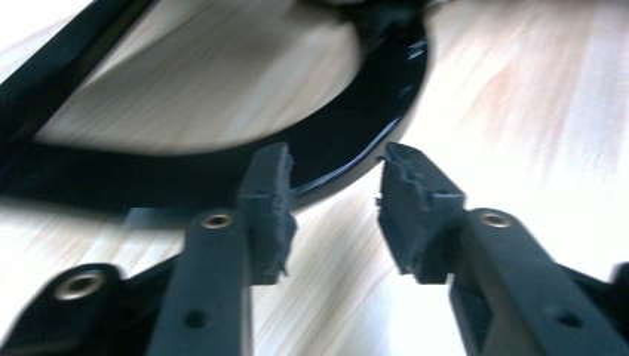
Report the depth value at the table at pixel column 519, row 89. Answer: ~7.5 in
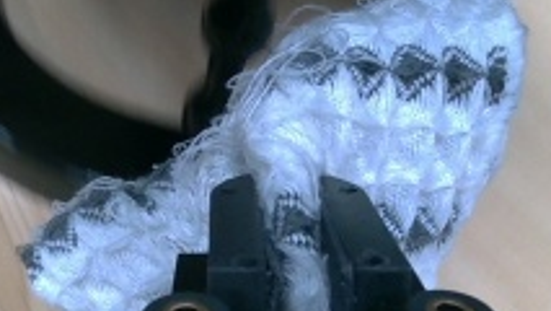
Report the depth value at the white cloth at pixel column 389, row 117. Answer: ~4.6 in
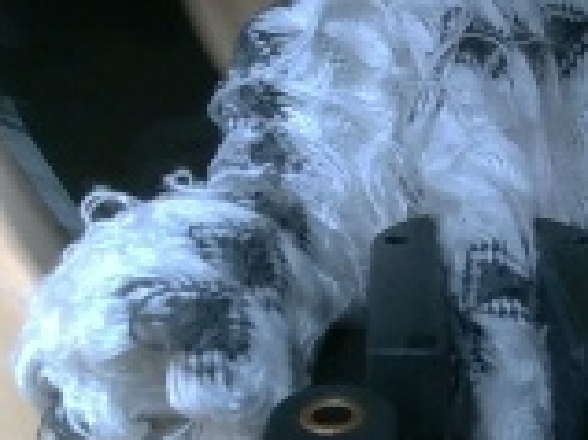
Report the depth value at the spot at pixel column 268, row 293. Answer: ~3.3 in
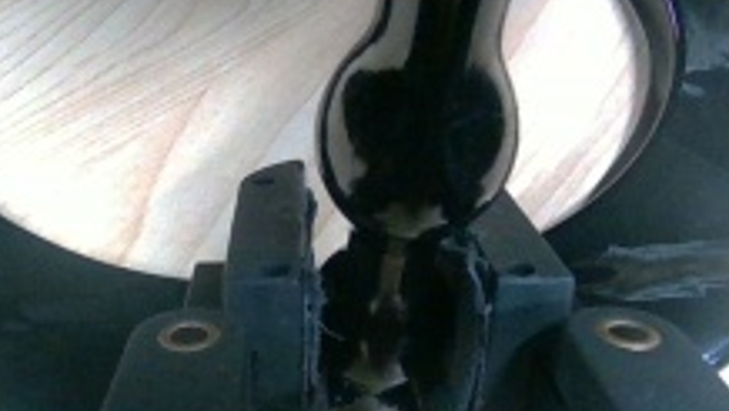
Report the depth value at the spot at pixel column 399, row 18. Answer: ~2.8 in
